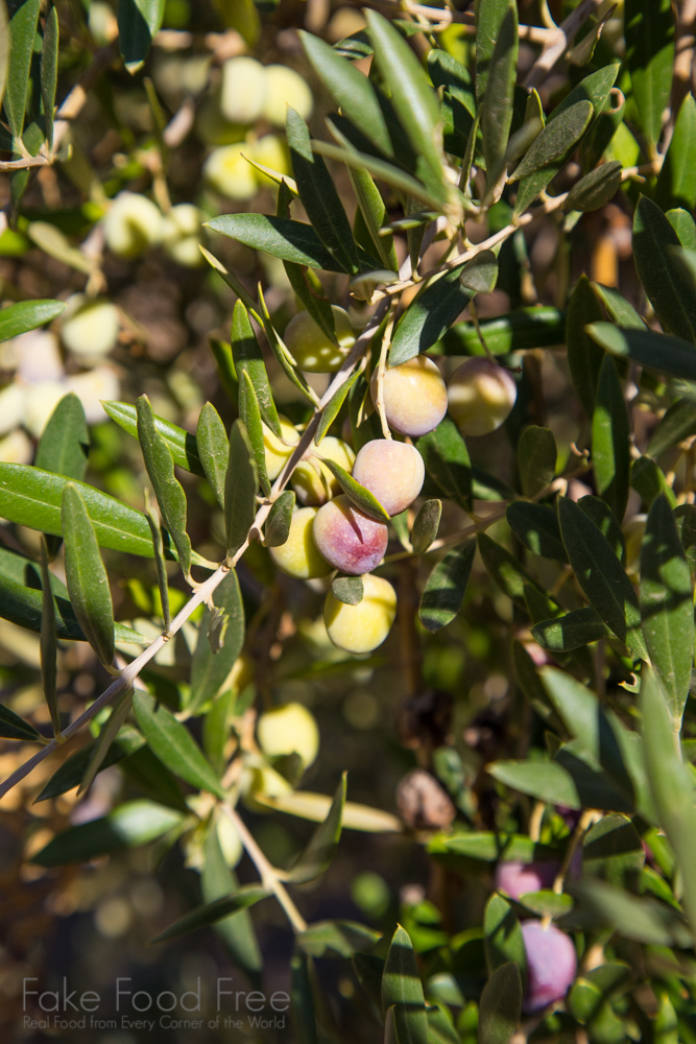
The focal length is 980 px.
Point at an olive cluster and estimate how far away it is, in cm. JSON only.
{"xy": [372, 469], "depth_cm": 22.5}
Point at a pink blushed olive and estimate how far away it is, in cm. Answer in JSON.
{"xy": [547, 965], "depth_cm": 27.2}
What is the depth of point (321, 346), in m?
0.25
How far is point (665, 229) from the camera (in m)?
0.23
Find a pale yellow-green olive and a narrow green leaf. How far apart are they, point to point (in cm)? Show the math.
Pale yellow-green olive: pixel (412, 396), depth ~ 23.1 cm
Narrow green leaf: pixel (165, 480), depth ~ 22.2 cm
Gap in the image plane ~ 6.0 cm
Depth gap = 23.1 - 22.2 = 0.9 cm
Total distance = sqrt(gap in the image plane**2 + depth gap**2) = sqrt(6.0**2 + 0.9**2) = 6.1 cm
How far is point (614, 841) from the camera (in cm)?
23.4
